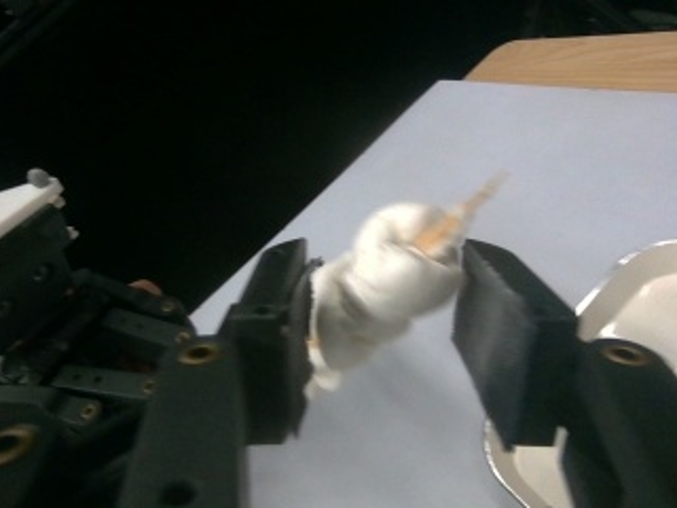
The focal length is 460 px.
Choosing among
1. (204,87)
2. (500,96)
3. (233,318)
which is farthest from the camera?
(204,87)

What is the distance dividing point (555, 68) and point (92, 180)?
918 millimetres

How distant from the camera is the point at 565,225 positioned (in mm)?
296

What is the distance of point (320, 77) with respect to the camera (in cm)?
108.7

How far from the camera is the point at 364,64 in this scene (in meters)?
1.120

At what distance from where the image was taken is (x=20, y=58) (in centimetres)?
86.4

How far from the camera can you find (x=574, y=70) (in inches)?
17.09

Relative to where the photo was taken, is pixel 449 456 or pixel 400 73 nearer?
pixel 449 456

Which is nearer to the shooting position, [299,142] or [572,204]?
[572,204]

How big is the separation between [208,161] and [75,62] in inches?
12.51

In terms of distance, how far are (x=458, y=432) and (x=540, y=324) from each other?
0.199 metres

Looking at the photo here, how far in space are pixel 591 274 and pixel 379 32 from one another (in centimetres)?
100.6

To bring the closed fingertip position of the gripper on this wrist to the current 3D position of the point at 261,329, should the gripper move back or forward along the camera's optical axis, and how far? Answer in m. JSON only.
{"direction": "back", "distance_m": 0.038}

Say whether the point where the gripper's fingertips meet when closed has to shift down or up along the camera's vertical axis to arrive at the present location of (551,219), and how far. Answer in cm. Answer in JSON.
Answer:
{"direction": "up", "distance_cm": 3.0}

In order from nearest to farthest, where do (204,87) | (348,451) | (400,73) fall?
(348,451) → (204,87) → (400,73)

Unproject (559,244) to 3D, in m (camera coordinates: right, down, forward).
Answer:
(0.139, -0.006, 0.289)

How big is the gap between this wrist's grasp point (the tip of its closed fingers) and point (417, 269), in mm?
23

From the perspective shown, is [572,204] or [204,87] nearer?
[572,204]

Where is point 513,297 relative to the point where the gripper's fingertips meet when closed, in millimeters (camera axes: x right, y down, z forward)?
(20, 1, -36)

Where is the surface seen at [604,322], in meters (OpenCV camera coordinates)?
(0.136, 0.035, 0.234)

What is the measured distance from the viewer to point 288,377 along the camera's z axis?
7.8 centimetres

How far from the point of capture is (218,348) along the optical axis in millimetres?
70

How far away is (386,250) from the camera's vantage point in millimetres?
94

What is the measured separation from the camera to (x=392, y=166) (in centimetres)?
47.3

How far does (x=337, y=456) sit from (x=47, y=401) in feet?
0.564

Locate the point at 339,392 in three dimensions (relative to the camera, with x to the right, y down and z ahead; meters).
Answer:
(0.001, 0.094, 0.312)

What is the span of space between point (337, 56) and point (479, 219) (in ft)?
2.840
